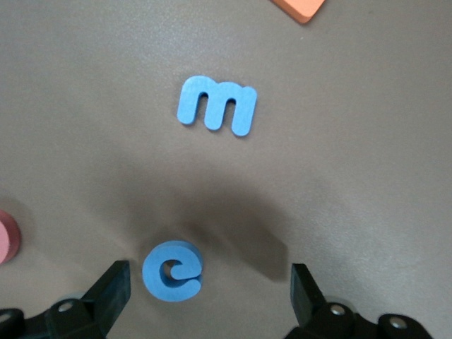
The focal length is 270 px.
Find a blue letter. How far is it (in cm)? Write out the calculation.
Location: (220, 93)
Opposite edges: (211, 129), (221, 83)
Size in the image = √((221 − 211)² + (129 − 83)²) = 47 px
Physical size ≈ 2.3 cm
Depth = focal length × physical size ÷ size in the image = 270 × 2.3 ÷ 47 = 13.2 cm
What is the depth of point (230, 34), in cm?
13.7
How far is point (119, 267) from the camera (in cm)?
14.4
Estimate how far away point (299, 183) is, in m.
0.148
